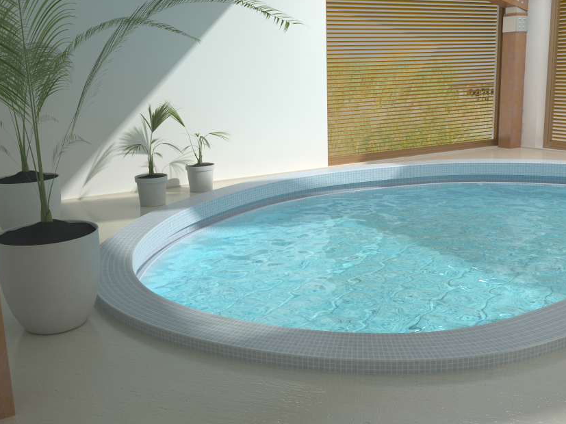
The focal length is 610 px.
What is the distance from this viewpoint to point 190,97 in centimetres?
871

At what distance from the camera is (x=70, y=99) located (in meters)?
7.90

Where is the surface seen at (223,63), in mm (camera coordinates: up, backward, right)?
(2179, -8858, -876)

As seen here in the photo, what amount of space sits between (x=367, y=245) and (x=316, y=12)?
178 inches

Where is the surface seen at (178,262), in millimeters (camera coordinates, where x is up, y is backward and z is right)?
(-520, -6211, -1070)

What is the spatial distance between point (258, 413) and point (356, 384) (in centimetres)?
57

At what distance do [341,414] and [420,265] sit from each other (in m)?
3.17

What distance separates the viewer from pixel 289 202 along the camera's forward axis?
8.86m

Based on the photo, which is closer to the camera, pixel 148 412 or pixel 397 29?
pixel 148 412

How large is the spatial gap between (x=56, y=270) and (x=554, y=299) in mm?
3839

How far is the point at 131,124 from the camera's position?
8366 mm

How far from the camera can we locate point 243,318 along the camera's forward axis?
15.7ft

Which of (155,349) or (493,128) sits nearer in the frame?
(155,349)

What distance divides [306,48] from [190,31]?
193cm

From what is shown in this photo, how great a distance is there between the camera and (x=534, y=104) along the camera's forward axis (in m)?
11.5

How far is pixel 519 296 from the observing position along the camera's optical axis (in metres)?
5.09

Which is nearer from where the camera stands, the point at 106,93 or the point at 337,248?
the point at 337,248

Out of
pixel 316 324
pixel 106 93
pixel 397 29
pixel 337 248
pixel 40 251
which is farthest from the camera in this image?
pixel 397 29

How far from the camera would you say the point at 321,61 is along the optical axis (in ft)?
31.7

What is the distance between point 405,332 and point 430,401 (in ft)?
4.61

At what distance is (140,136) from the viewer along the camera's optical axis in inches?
333

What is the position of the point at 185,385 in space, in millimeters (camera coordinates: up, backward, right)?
(-935, -3299, -525)

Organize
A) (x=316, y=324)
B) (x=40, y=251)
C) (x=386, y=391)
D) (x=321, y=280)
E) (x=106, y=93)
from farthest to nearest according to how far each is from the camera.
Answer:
(x=106, y=93), (x=321, y=280), (x=316, y=324), (x=40, y=251), (x=386, y=391)
